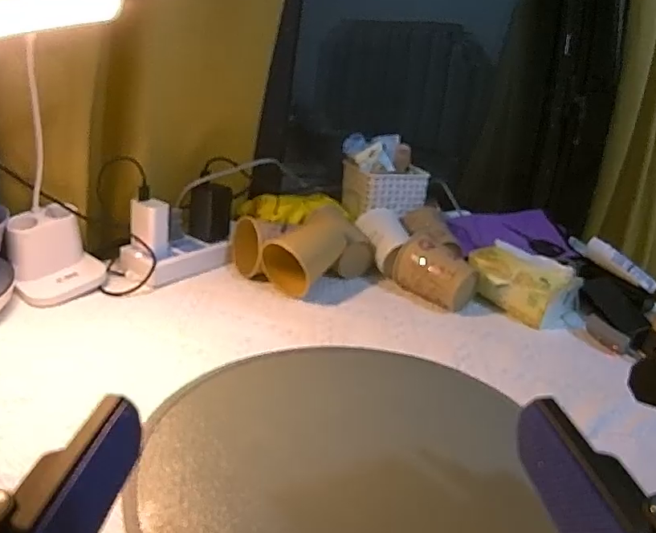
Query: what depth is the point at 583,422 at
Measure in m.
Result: It's about 0.370 m away.
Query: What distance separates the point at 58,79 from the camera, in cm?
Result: I'd say 42.2 cm.
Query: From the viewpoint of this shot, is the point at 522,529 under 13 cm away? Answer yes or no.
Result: no
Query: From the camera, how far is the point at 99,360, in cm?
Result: Roughly 37.8 cm from the viewpoint.
